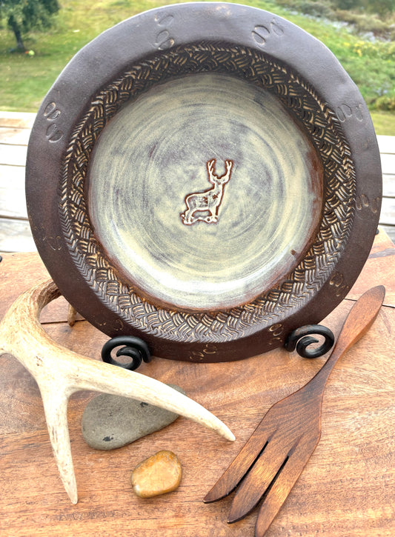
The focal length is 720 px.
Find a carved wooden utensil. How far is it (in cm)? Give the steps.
Position in the image: (288, 432)
Edge pixels: (233, 521), (382, 286)
Apparent size = sqrt((382 - 233)^2 + (521 - 286)^2) = 278 px
Physical size: about 20.8 cm
Distance = focal length * physical size / apparent size = 720 * 20.8 / 278 = 53.9 cm
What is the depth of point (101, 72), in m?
0.493
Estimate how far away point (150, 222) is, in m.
0.553
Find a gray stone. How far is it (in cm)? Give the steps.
Position in the image: (121, 420)
Edge pixels: (82, 427), (177, 414)
Apparent size = sqrt((177 - 82)^2 + (427 - 414)^2) = 96 px
Physical size: about 7.4 cm
Distance = focal length * physical size / apparent size = 720 * 7.4 / 96 = 55.5 cm
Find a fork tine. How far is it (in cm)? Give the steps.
Position in the image: (257, 481)
Edge pixels: (229, 523), (280, 444)
Apparent size = sqrt((280 - 229)^2 + (523 - 444)^2) = 94 px
Physical size: about 6.7 cm
Distance = focal length * physical size / apparent size = 720 * 6.7 / 94 = 51.3 cm
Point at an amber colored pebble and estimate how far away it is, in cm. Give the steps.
Position in the image: (156, 475)
Edge pixels: (133, 490), (178, 460)
Apparent size = sqrt((178 - 133)^2 + (490 - 460)^2) = 54 px
Physical size: about 3.9 cm
Distance = focal length * physical size / apparent size = 720 * 3.9 / 54 = 52.0 cm
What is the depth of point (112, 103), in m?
0.507
